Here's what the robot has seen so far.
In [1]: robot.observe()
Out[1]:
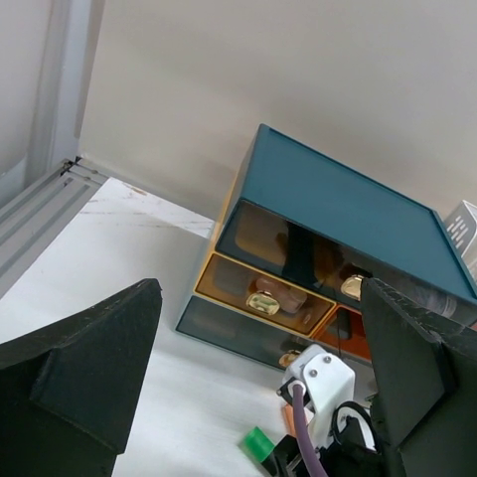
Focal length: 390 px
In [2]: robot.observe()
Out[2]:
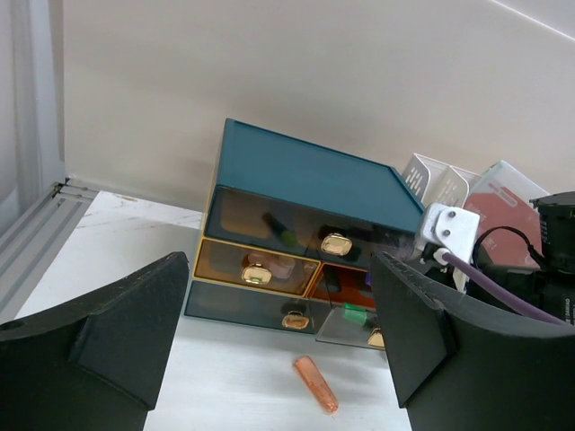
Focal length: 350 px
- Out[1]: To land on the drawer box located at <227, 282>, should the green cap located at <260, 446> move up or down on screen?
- up
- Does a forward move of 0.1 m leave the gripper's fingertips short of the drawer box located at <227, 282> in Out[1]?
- yes
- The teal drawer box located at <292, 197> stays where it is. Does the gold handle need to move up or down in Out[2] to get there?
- up
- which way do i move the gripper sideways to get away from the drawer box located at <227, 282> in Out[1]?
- right
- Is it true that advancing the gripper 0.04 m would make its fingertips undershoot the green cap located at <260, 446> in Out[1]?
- no
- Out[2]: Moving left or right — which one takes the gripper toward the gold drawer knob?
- left
